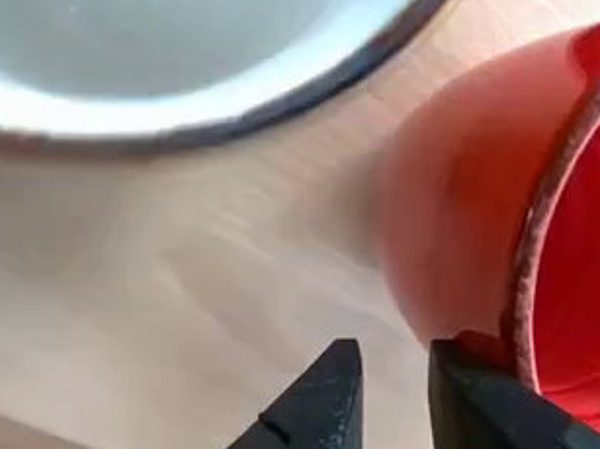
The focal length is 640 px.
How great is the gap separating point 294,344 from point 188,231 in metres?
0.046

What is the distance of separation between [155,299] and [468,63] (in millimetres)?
113

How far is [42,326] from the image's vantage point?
0.175m

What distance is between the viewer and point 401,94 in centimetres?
18.4

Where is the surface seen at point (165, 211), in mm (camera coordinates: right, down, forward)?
(-36, -3, 176)

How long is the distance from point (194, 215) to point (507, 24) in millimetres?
108

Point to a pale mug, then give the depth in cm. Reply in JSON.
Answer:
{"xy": [102, 2], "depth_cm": 16.4}

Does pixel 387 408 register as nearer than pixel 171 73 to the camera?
No

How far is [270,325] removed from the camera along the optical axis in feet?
0.616

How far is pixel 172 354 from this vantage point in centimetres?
18.3

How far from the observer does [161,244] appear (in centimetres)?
17.7

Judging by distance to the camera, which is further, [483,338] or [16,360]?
[16,360]

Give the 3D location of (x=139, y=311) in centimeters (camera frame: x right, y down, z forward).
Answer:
(-4.4, 2.4, 17.9)

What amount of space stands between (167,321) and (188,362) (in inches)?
0.55

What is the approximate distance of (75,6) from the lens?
0.536 feet

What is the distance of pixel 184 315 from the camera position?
0.182 m

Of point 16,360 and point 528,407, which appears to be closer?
point 528,407

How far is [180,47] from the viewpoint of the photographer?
0.557 ft
